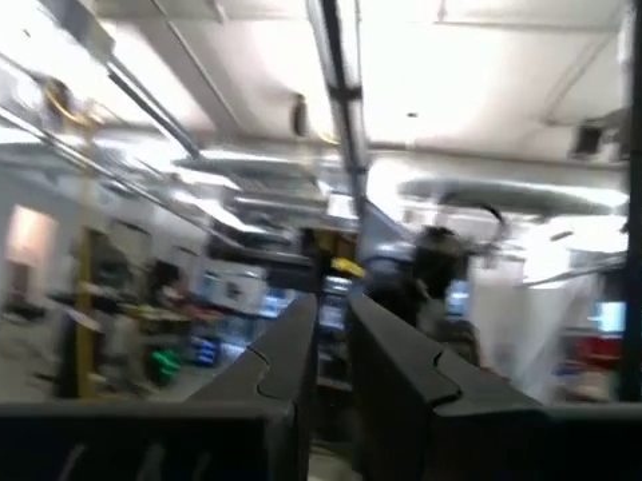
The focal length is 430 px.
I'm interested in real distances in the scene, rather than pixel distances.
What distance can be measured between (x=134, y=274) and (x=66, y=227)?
1393 millimetres

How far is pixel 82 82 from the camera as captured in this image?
3782 mm

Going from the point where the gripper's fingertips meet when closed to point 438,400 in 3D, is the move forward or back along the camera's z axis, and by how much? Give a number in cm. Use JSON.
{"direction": "back", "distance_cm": 5.1}

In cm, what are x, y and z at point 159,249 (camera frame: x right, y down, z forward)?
(-207.7, 11.2, 543.2)

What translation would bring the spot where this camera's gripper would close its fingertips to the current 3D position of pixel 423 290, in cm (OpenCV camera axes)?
(12.1, 4.1, 42.8)

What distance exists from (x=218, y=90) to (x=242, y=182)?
1.451m

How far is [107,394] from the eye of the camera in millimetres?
4154

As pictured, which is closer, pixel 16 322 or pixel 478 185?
pixel 478 185

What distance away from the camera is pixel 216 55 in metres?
3.249

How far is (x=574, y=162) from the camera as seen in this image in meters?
3.944

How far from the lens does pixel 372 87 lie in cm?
327.8

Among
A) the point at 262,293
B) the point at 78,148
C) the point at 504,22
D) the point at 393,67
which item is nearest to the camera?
the point at 504,22

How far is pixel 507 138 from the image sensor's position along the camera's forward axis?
3692 mm

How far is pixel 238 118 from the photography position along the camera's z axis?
4107 millimetres

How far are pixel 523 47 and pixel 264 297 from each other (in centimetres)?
381.3

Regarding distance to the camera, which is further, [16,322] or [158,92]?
[16,322]

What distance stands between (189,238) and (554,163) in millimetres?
4166

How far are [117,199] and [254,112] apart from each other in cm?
258.7

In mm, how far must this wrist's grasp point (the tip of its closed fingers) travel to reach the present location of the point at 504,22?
2959

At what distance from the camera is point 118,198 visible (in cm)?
543.9

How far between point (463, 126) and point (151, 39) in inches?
99.74

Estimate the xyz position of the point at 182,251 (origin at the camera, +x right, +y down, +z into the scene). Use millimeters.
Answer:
(-1803, 148, 5511)

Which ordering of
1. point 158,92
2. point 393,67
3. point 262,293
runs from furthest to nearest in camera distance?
point 262,293
point 158,92
point 393,67

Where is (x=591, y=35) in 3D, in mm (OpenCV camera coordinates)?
(1547, -1177, 2584)

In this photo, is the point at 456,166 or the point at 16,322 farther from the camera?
the point at 16,322

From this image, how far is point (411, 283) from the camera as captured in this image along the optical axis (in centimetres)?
53.3

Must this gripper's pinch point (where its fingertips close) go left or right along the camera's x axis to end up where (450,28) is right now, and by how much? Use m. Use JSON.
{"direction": "right", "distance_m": 0.763}
